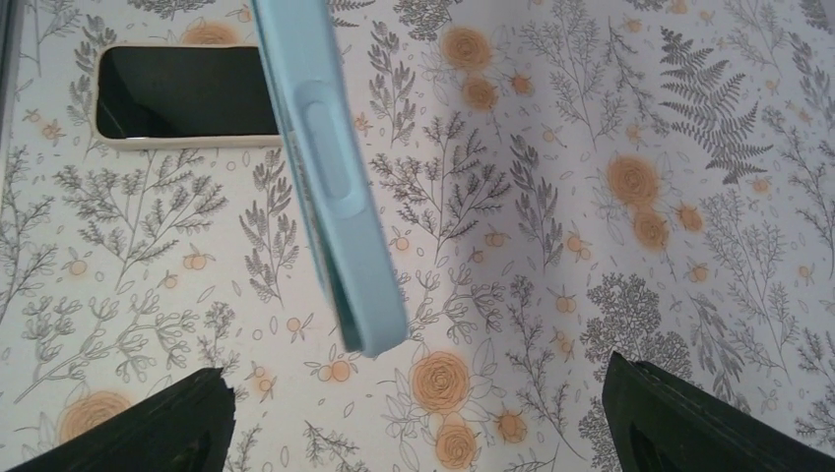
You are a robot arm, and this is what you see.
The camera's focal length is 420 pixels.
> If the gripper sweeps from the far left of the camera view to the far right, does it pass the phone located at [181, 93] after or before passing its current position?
before
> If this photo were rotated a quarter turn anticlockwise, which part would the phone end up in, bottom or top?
bottom
